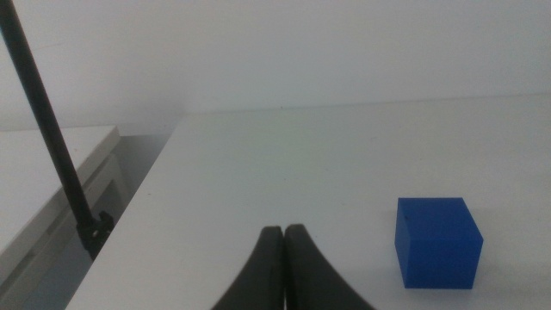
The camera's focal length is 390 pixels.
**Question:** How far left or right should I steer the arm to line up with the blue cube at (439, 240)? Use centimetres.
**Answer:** Maybe 11 cm right.

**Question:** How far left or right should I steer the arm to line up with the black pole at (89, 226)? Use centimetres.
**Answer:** Maybe 22 cm left.

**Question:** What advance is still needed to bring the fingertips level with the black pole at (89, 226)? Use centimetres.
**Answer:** 30 cm along the approach axis.

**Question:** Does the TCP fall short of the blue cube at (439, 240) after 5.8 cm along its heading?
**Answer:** yes

